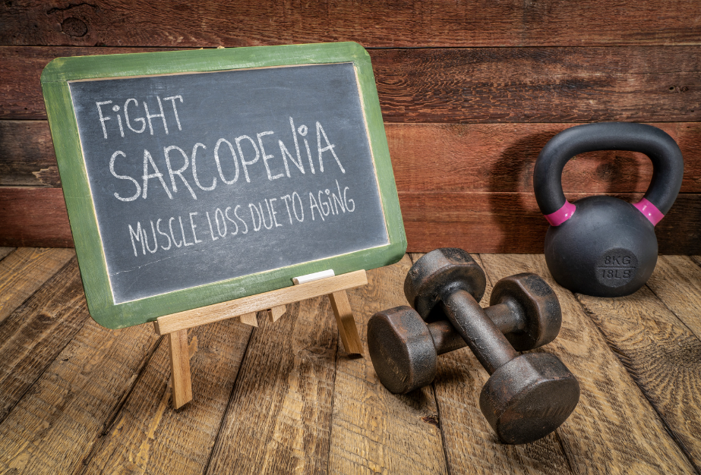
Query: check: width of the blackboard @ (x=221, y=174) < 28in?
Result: yes
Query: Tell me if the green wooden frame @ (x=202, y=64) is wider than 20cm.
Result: yes
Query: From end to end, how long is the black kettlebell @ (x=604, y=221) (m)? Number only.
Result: 0.228
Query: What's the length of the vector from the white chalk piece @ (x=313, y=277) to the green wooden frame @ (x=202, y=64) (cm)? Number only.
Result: 23.5
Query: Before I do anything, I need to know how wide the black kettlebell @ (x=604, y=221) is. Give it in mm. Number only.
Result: 161
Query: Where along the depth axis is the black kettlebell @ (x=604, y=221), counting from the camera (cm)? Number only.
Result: 75.8
